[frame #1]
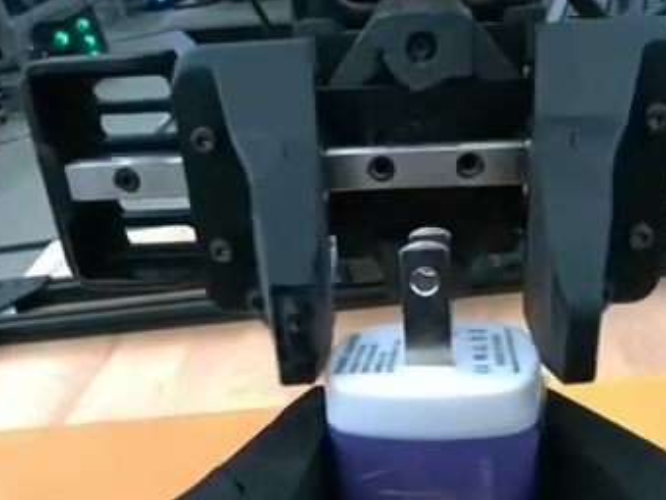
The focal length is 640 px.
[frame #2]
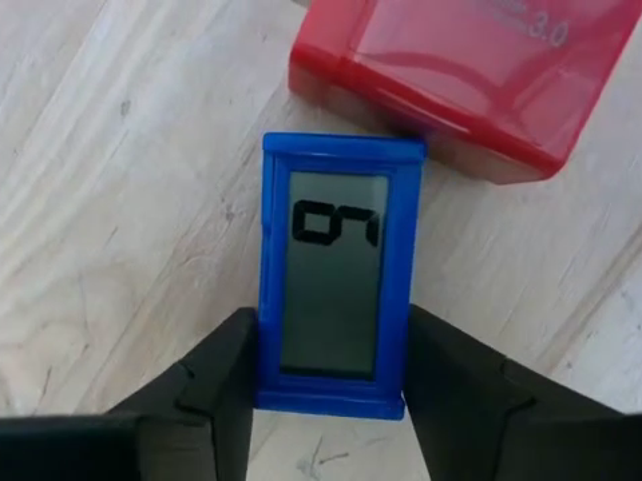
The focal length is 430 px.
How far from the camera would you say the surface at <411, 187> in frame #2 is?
9.3 cm
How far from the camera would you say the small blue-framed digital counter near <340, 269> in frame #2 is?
9.5 cm
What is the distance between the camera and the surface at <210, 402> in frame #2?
6.0 cm
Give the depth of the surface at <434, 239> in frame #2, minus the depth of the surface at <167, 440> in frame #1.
-24.5 cm
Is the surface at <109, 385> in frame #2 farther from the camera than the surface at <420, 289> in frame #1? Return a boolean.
true
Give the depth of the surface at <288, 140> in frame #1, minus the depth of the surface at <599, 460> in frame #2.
7.8 cm
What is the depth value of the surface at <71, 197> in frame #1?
16.7 cm
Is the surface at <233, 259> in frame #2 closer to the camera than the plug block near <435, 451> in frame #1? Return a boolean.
false
